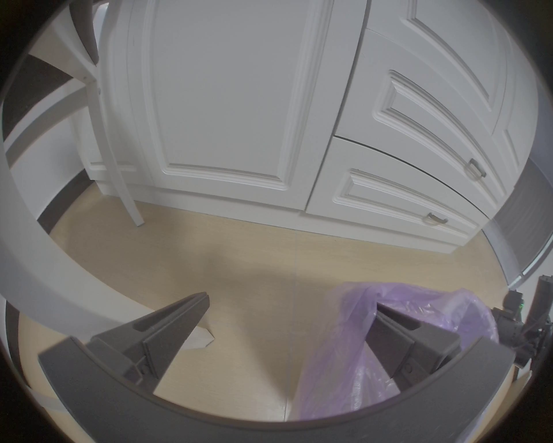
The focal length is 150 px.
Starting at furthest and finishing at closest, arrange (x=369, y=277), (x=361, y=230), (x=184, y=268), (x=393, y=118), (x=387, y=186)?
(x=361, y=230) → (x=369, y=277) → (x=184, y=268) → (x=387, y=186) → (x=393, y=118)

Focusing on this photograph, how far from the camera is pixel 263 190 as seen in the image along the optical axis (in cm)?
31.7

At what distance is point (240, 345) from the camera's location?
215mm

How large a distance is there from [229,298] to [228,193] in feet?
0.744

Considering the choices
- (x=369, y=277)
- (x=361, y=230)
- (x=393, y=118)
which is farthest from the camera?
(x=361, y=230)

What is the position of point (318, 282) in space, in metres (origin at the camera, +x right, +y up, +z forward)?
(0.097, -0.139, 0.324)

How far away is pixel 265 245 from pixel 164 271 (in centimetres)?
25.1

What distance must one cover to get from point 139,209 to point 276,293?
491 millimetres

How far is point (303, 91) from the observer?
0.572 ft

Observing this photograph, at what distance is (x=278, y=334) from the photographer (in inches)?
9.43

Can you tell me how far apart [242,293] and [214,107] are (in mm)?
347

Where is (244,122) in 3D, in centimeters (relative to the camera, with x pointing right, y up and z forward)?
(-5.3, 16.6, 21.7)

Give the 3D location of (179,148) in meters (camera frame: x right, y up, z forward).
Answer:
(-0.201, 0.151, 0.256)

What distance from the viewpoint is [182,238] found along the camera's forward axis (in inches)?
13.59

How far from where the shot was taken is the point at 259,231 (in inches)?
15.72

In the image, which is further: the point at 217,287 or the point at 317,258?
the point at 317,258

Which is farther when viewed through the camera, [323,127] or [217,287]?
[217,287]

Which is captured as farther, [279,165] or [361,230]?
[361,230]

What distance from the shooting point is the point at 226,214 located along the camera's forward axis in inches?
15.56

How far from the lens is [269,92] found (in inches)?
7.10

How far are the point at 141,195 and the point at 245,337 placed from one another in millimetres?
498

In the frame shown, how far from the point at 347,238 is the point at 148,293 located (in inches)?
21.01

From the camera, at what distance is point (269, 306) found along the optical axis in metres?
0.274
